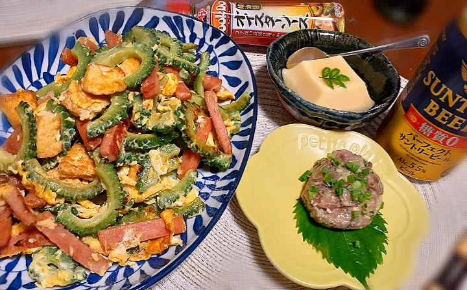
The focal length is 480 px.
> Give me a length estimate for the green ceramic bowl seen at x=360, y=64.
11 cm
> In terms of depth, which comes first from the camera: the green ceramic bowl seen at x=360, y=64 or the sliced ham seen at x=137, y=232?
The sliced ham
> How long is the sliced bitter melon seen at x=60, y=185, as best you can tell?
5 cm
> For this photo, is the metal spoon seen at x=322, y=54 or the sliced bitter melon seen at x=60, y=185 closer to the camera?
The sliced bitter melon
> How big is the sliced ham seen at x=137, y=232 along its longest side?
5 cm
